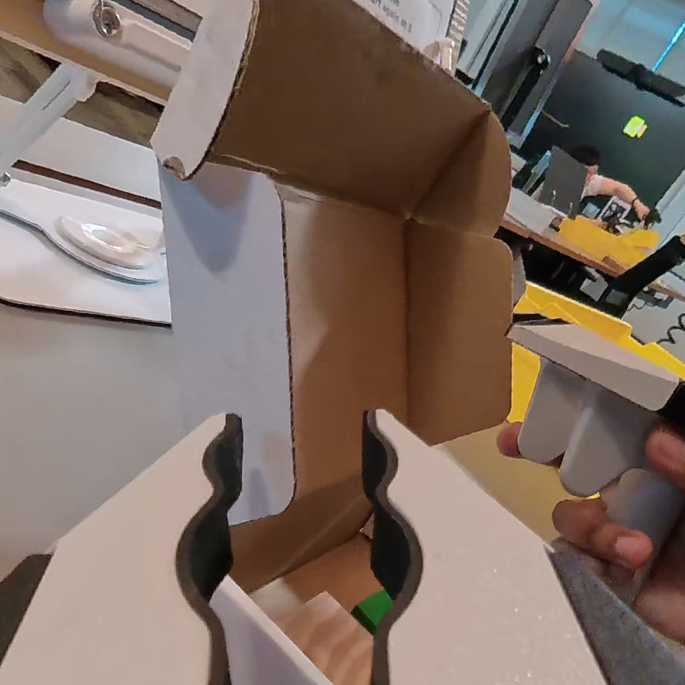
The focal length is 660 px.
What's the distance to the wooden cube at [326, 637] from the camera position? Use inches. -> 7.5
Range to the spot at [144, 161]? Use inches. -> 28.1
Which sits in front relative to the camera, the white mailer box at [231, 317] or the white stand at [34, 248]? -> white mailer box
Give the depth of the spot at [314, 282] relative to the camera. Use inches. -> 9.4
